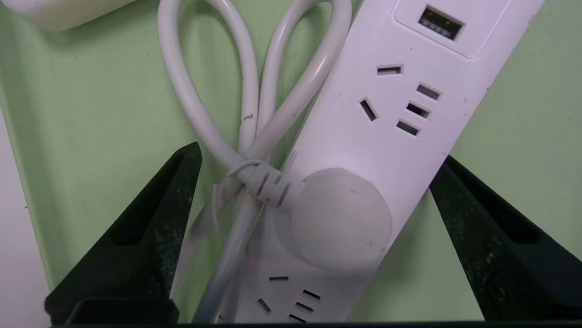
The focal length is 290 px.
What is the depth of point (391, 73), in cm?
9.3
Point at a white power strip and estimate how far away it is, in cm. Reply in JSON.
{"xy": [429, 47], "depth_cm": 8.9}
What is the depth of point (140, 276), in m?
0.07
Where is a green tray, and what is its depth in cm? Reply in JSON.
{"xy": [97, 124], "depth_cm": 13.7}
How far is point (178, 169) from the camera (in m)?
0.10
